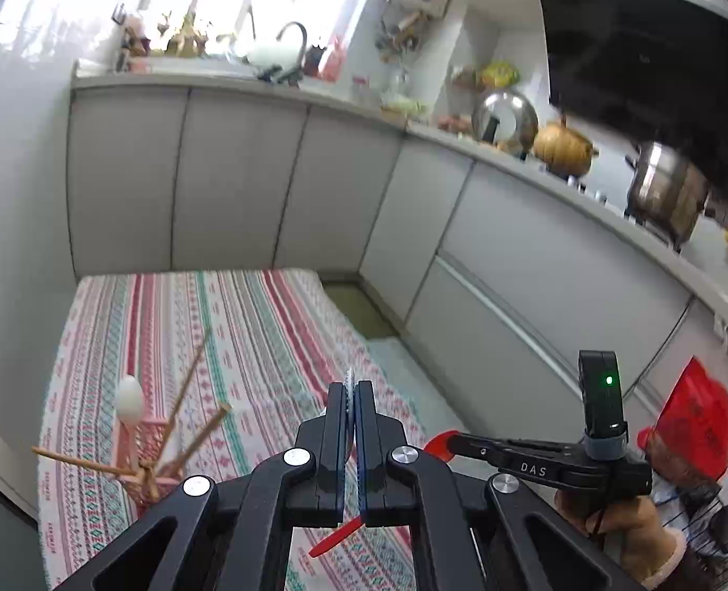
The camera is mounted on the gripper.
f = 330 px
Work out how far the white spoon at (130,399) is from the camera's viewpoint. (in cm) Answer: Approximately 25.6 centimetres.
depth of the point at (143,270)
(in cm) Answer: Looks like 98.9 centimetres.
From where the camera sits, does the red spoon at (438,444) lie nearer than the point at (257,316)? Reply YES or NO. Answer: YES.
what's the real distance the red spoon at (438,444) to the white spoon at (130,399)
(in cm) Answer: About 31.0 centimetres, straight-line.
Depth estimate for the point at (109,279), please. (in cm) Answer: Maybe 55.9 centimetres.
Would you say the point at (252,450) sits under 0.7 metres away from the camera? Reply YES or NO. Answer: YES.
